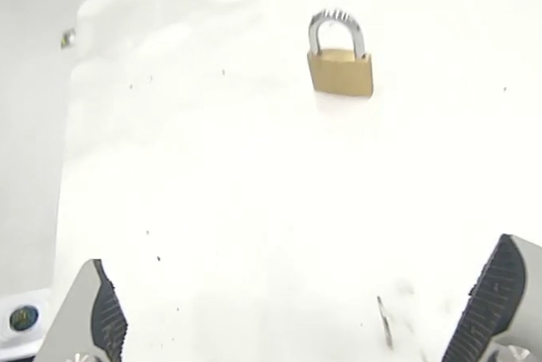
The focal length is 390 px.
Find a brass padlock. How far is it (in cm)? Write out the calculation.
Pixel: (337, 70)
Opposite edges: (308, 53), (366, 53)
Size in pixels = 366 - 308 = 58 px
Actual size ~ 4.0 cm
Depth = focal length * actual size / size in pixels = 390 * 4.0 / 58 = 26.9 cm
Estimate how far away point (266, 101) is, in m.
0.301
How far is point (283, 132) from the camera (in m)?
0.281
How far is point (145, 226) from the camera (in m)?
0.274
